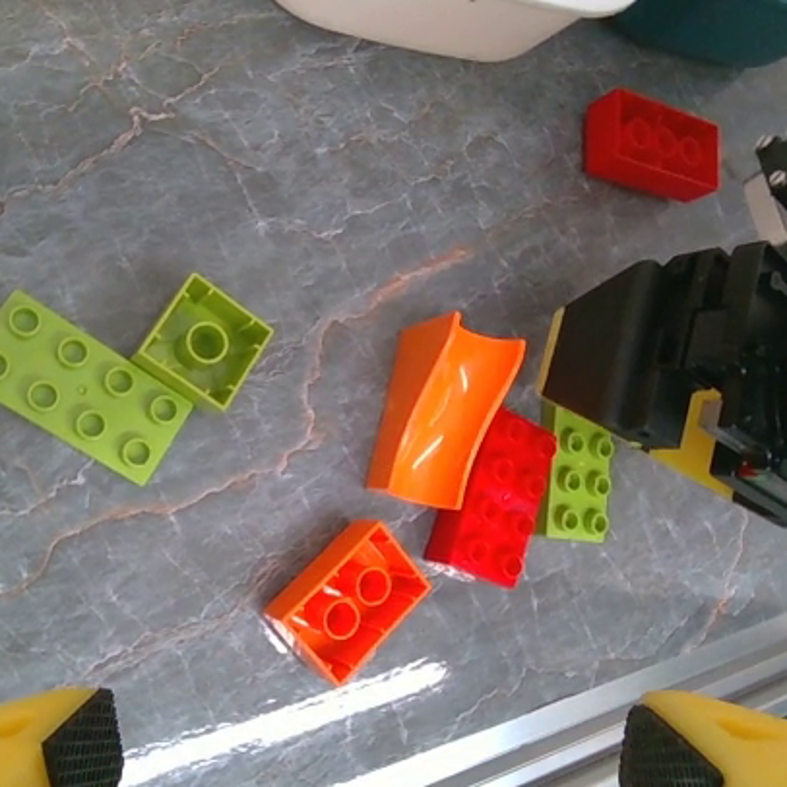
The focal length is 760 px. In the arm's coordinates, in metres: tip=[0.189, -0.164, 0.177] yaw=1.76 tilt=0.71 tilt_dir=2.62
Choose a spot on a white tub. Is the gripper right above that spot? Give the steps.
White tub: at (458, 16)
Where the gripper would land: (115, 587)
Offset right in the image: about 0.110 m
Offset up in the image: about 0.198 m
Image right, in the arm's axes = (cos(yaw), sin(yaw)) = (cos(1.76), sin(1.76)) = (-0.188, 0.982)
Image up, in the arm's axes = (-sin(yaw), cos(yaw)) = (-0.982, -0.188)
Move = offset right * image right + offset up * image up = 0.110 * (-0.188, 0.982) + 0.198 * (-0.982, -0.188) = (-0.215, 0.071) m
New position = tip + move = (0.189, -0.164) + (-0.215, 0.071) = (-0.026, -0.093) m
Length of the move = sqrt((-0.215)^2 + 0.071^2) = 0.226 m
Lined up (within 0.02 m)? 0.226 >= 0.02, so no
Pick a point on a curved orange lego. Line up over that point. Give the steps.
Curved orange lego: at (454, 373)
Where the gripper would land: (115, 587)
Offset right in the image: about 0.111 m
Offset up in the image: about 0.071 m
Image right, in the arm's axes = (cos(yaw), sin(yaw)) = (cos(1.76), sin(1.76)) = (-0.188, 0.982)
Image up, in the arm's axes = (-sin(yaw), cos(yaw)) = (-0.982, -0.188)
Move = offset right * image right + offset up * image up = 0.111 * (-0.188, 0.982) + 0.071 * (-0.982, -0.188) = (-0.091, 0.096) m
New position = tip + move = (0.189, -0.164) + (-0.091, 0.096) = (0.098, -0.068) m
Length of the move = sqrt((-0.091)^2 + 0.096^2) = 0.132 m
Lined up to begin with (within 0.02 m)? 0.132 >= 0.02, so no
